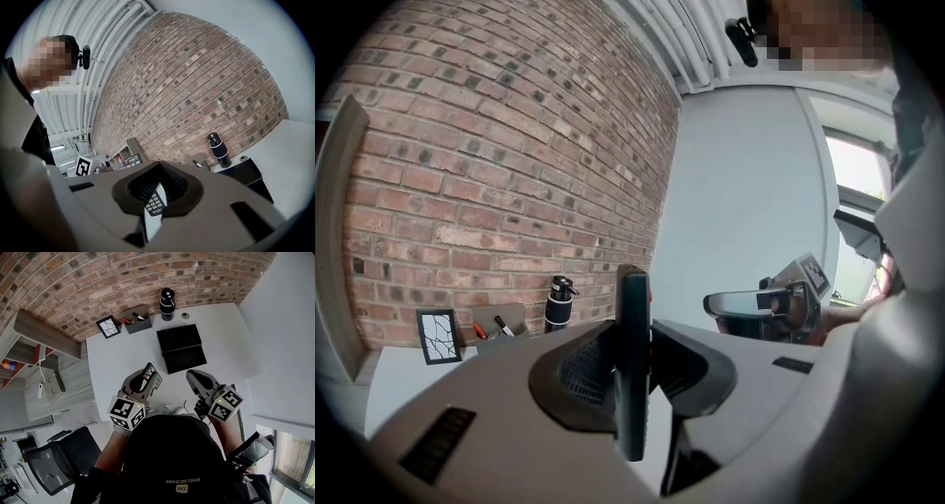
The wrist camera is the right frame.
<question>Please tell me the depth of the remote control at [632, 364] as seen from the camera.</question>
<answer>The remote control at [632, 364] sits about 8.6 centimeters away.</answer>
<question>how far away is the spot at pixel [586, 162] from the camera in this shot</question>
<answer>Its depth is about 50.1 centimeters.</answer>
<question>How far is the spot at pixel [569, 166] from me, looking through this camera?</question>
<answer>Looks like 45.5 centimeters.</answer>
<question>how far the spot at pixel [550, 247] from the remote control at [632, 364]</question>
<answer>Looks like 47.7 centimeters.</answer>
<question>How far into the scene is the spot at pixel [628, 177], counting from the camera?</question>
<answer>It's roughly 69.8 centimeters from the lens.</answer>
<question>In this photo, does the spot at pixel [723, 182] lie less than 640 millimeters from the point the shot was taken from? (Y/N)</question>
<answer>N</answer>
